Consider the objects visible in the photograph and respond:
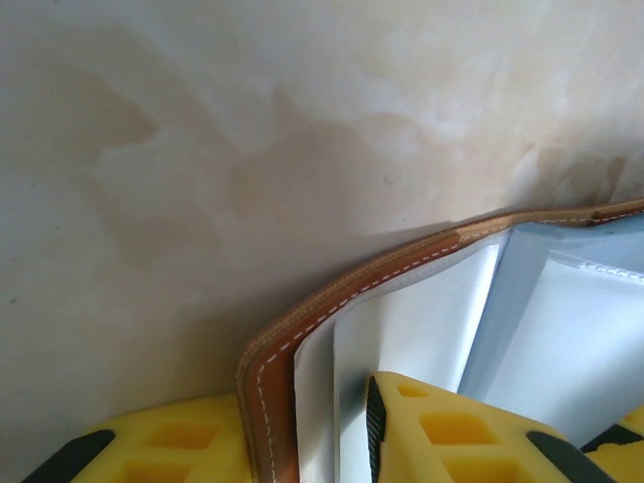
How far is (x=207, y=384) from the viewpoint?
0.077m

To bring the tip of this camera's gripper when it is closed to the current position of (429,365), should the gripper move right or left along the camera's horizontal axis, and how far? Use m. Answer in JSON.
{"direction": "right", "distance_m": 0.030}

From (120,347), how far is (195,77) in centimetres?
4.3

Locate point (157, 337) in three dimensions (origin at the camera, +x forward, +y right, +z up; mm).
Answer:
(66, -26, -15)

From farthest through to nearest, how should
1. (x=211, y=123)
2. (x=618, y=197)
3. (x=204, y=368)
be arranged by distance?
(x=618, y=197) > (x=204, y=368) > (x=211, y=123)

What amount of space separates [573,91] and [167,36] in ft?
0.279

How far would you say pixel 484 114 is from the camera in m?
0.077

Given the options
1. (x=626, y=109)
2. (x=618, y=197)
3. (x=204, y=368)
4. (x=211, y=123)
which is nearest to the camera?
(x=211, y=123)

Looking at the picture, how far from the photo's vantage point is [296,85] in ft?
0.182

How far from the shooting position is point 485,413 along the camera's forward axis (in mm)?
69

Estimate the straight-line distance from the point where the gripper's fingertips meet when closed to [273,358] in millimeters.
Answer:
29

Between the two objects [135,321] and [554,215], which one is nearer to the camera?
[135,321]

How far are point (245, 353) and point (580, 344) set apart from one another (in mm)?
104

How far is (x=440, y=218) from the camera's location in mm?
86

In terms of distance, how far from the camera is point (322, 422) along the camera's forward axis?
84mm

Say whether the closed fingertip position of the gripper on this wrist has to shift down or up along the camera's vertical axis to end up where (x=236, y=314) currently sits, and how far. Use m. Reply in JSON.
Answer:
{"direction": "up", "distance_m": 0.022}

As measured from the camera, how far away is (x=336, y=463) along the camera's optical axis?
0.093 meters

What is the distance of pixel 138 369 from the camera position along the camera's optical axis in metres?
0.067

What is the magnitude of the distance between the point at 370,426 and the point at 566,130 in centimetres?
8.2

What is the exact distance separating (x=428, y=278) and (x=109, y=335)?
0.064 metres

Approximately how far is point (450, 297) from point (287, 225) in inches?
2.01

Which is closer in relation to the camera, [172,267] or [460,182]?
[172,267]

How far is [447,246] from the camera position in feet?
0.286

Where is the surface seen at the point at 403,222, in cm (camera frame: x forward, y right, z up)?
(8.1, 1.8, 0.4)

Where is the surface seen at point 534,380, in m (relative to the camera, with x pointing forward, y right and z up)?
(0.122, 0.068, -0.042)

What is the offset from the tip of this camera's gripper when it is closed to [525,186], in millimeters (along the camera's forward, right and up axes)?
(2, 51, 48)

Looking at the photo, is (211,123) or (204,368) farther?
(204,368)
